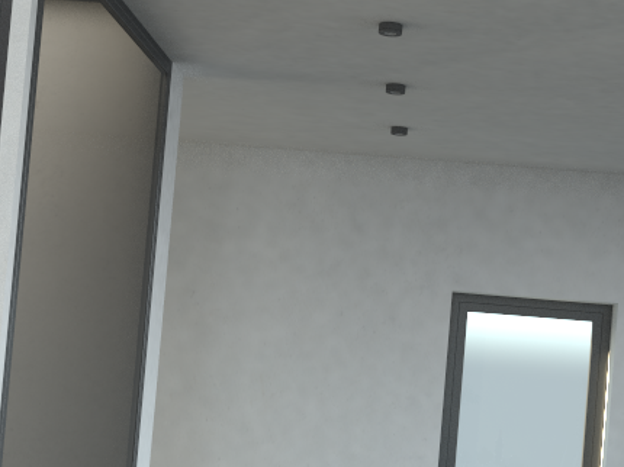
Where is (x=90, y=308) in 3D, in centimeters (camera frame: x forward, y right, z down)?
(426, -73, 25)

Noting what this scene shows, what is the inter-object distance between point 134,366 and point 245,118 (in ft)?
5.84

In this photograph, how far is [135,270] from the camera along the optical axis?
192 inches

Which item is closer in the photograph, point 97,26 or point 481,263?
point 97,26

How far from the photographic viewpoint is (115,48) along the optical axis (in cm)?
436

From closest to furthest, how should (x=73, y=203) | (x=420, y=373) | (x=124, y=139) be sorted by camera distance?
(x=73, y=203), (x=124, y=139), (x=420, y=373)

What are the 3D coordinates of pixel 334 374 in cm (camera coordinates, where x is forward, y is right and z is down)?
(701, 12, 77)

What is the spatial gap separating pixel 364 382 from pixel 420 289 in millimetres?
591

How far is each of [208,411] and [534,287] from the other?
1910 mm

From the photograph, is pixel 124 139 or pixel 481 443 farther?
pixel 481 443

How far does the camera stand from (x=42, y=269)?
12.1ft

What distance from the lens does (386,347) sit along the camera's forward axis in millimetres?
6999

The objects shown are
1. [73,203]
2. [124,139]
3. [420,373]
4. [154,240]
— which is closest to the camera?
[73,203]

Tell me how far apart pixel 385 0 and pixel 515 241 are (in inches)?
123

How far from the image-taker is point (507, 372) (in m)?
7.14

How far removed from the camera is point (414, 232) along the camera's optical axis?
705 cm

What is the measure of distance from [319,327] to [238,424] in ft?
2.28

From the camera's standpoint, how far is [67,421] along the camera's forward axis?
160 inches

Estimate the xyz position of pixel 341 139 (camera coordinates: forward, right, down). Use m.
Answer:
(6.69, 0.15, -0.48)

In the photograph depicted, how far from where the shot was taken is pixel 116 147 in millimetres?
4461

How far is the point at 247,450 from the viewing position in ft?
23.0

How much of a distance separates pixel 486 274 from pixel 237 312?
4.54ft

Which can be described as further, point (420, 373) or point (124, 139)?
point (420, 373)
